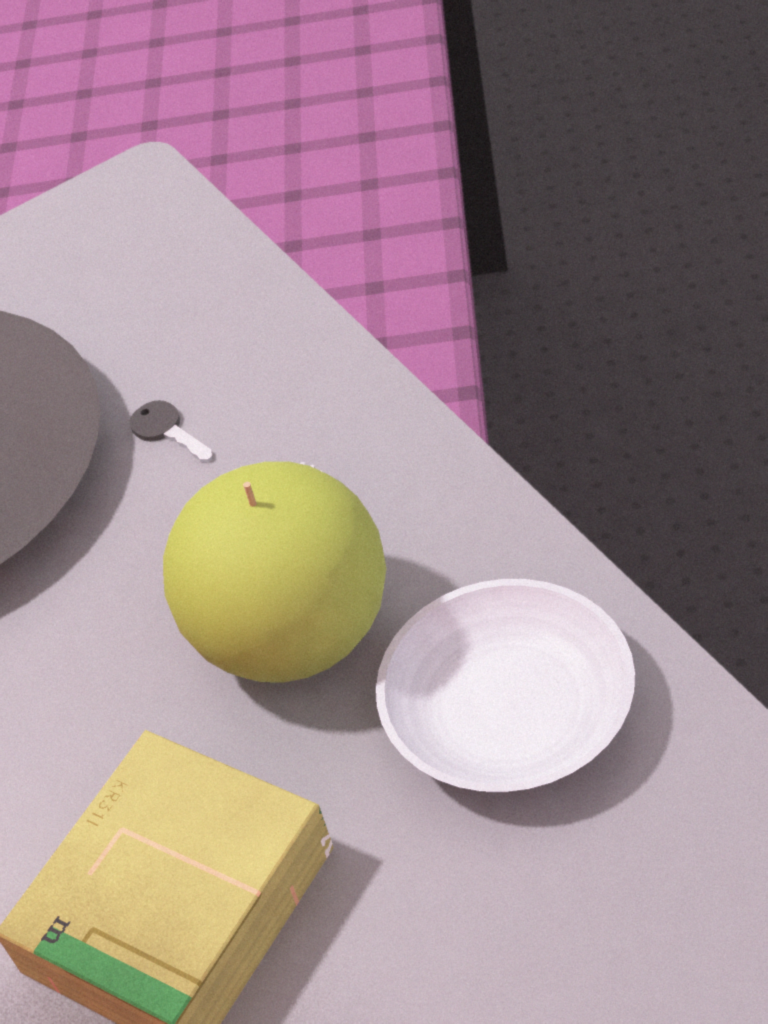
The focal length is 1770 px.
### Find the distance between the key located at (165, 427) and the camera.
Around 744 mm.

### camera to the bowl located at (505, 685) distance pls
Around 629 mm.

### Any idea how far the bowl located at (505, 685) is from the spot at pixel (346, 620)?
Around 63 mm.

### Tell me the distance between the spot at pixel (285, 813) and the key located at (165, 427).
Around 221 mm.

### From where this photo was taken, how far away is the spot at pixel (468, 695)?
Around 629 mm.

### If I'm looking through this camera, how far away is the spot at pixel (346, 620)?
Around 612 mm.

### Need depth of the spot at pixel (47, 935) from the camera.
Around 563 mm.

